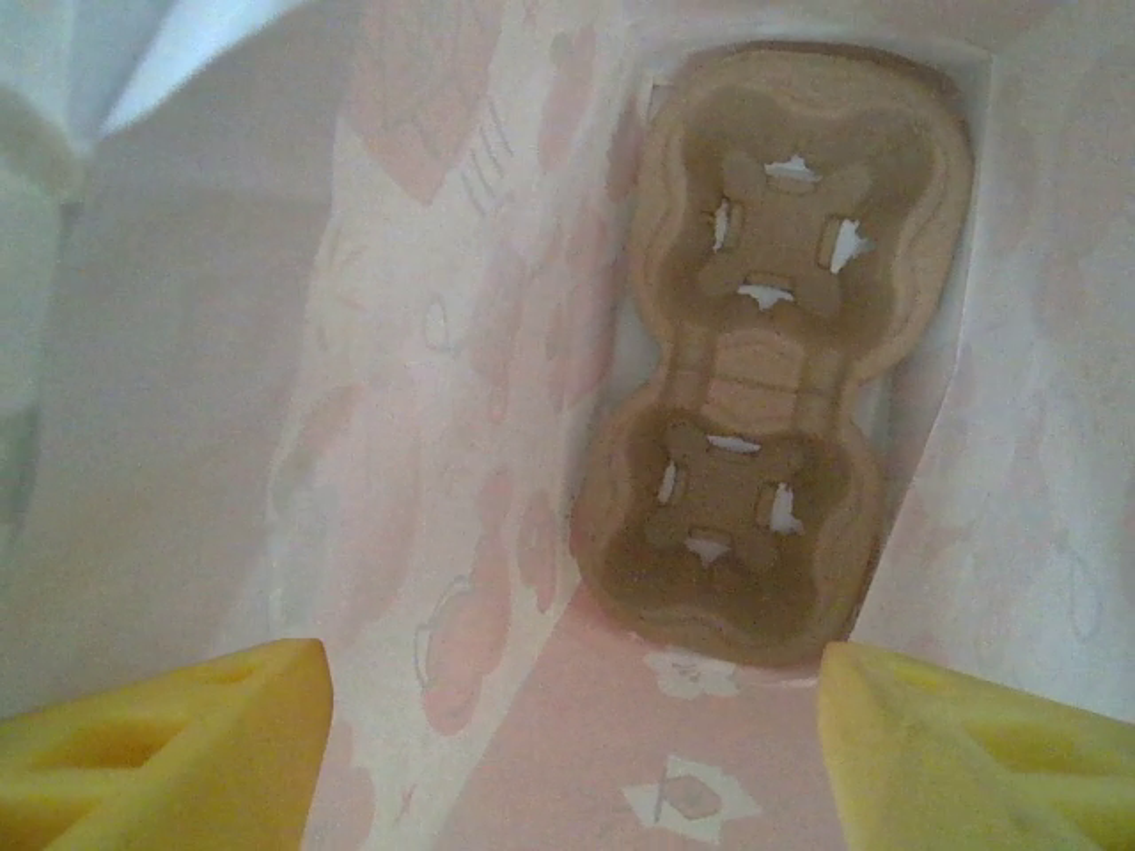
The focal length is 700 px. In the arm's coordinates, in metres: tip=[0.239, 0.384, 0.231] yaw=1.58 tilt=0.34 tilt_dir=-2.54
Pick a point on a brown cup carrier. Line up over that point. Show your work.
Brown cup carrier: at (763, 337)
Where the gripper would land: (665, 426)
Error right in the picture ≈ 0.035 m
Error up in the picture ≈ 0.036 m
Picture right, in the arm's axes = (cos(yaw), sin(yaw)) = (cos(1.58), sin(1.58)) = (-0.009, 1.000)
Picture up, in the arm's axes = (-sin(yaw), cos(yaw)) = (-1.000, -0.009)
Move = error right · picture right + error up · picture up = 0.035 · (-0.009, 1.000) + 0.036 · (-1.000, -0.009) = (-0.036, 0.035) m
Goal = tip + move = (0.239, 0.384) + (-0.036, 0.035) = (0.203, 0.419) m
Length of the move = √((-0.036)² + 0.035²) = 0.050 m
Lined up already (within 0.02 m)? 0.050 ≥ 0.02, so no
